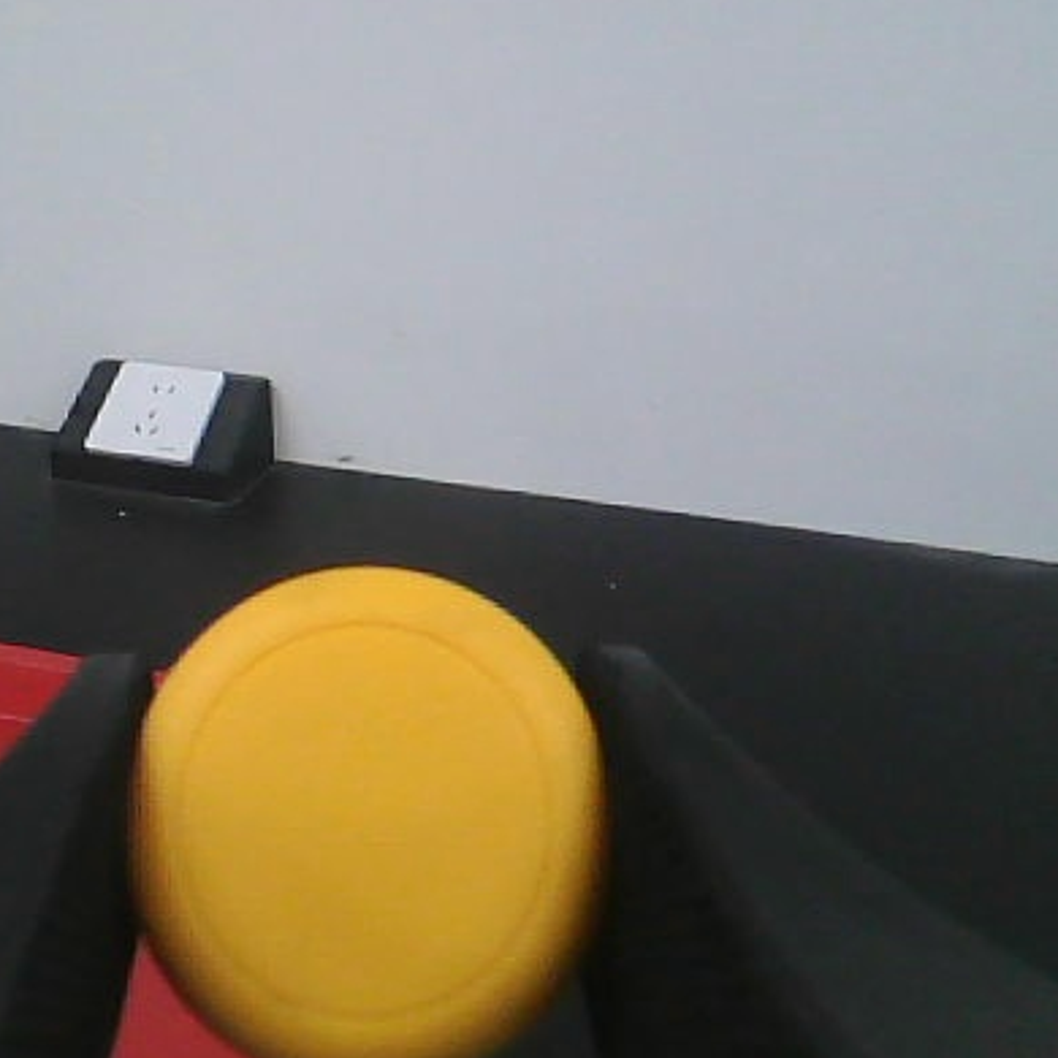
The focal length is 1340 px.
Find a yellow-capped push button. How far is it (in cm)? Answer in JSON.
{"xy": [370, 826], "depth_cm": 9.2}
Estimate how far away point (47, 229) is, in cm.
104.6
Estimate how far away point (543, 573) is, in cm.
87.0
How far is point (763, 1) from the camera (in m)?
0.831
